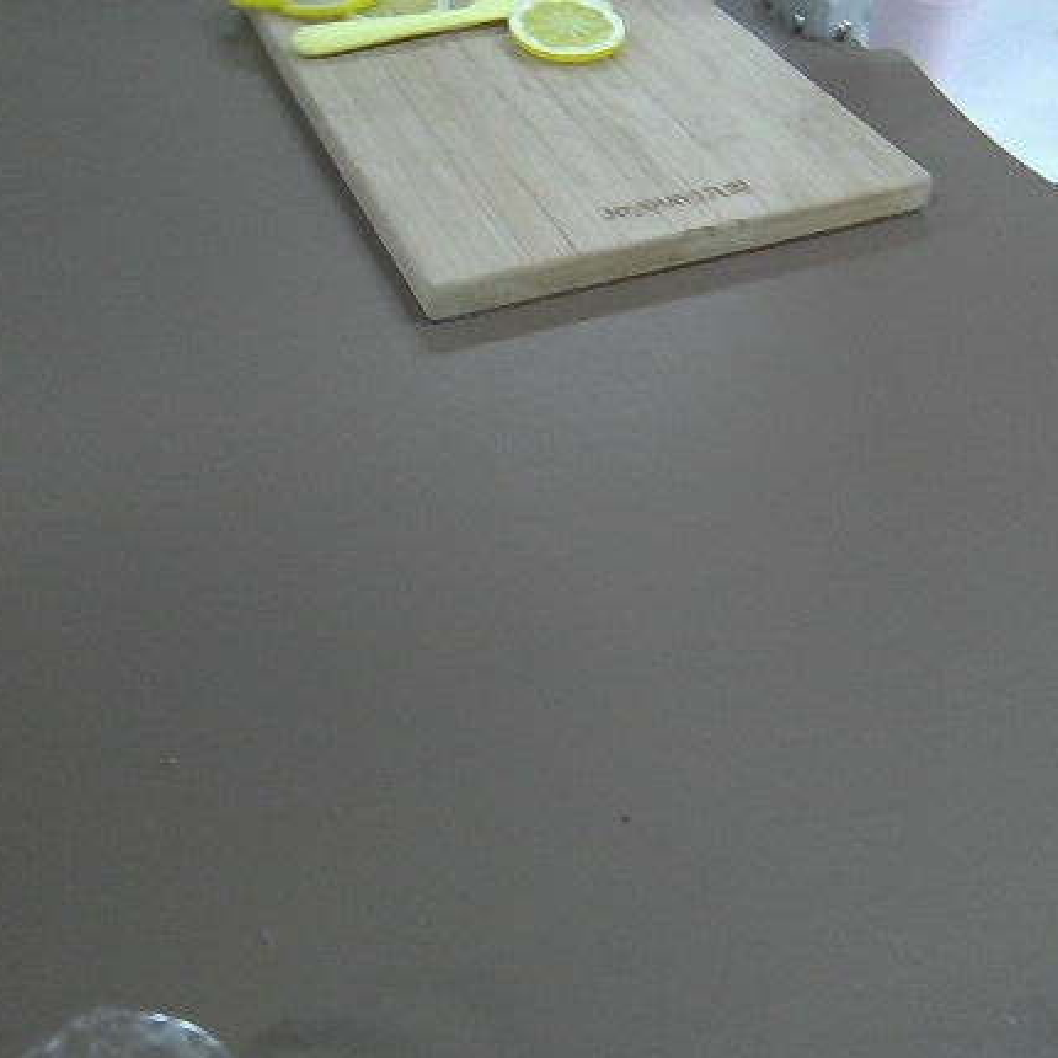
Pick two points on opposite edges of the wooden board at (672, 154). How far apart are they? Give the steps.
Physical span ~ 25.4 cm
Edges: (338, 166), (894, 147)
Span in pixels = sqrt((894 - 338)**2 + (166 - 147)**2) = 556 px
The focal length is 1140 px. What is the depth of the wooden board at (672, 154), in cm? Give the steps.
Distance = focal length * physical span / span in pixels = 1140 * 25.4 / 556 = 52.1 cm
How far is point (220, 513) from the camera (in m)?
0.375
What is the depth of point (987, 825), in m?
0.308
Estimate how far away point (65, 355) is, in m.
0.426
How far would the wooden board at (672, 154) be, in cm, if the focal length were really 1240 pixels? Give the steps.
Distance = focal length * physical span / span in pixels = 1240 * 25.4 / 556 = 56.6 cm
